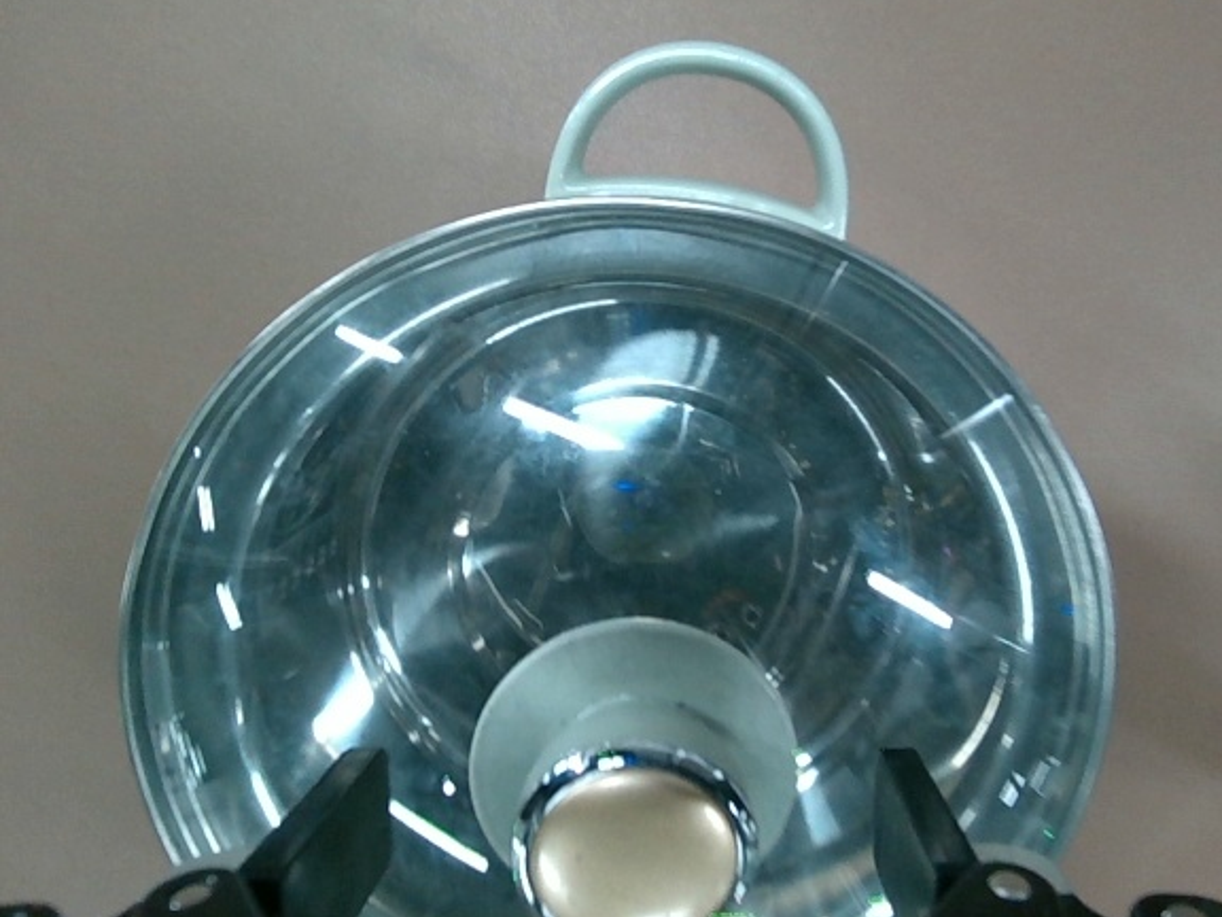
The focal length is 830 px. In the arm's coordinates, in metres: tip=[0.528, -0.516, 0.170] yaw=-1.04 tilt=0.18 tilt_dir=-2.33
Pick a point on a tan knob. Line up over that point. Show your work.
Tan knob: pixel (633, 843)
Where the gripper would land: (633, 766)
Error right in the picture: about 0.000 m
Error up in the picture: about -0.002 m
Picture right, in the arm's axes = (cos(yaw), sin(yaw)) = (cos(-1.04), sin(-1.04)) = (0.506, -0.862)
Picture up, in the arm's axes = (-sin(yaw), cos(yaw)) = (0.862, 0.506)
Move = error right * picture right + error up * picture up = 0.000 * (0.506, -0.862) + (-0.002) * (0.862, 0.506) = (-0.002, -0.001) m
New position = tip + move = (0.528, -0.516) + (-0.002, -0.001) = (0.526, -0.517) m
Distance to move = sqrt((-0.002)^2 + (-0.001)^2) = 0.002 m
Lined up before moving (within 0.02 m)? 0.002 < 0.02, so yes
